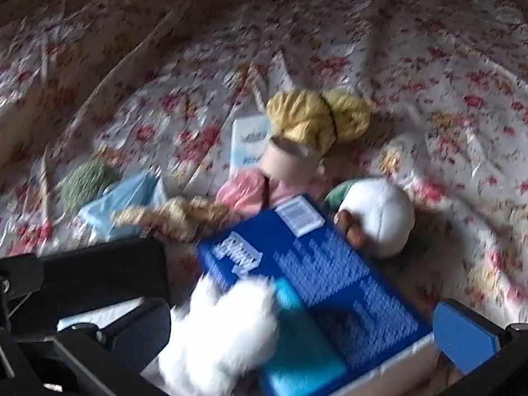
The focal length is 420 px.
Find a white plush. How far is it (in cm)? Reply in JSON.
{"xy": [377, 203], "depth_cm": 28.1}
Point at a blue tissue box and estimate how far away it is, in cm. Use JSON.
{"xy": [352, 348], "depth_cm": 21.2}
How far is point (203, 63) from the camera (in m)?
0.530
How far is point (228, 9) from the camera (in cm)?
64.5
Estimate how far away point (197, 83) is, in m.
0.501
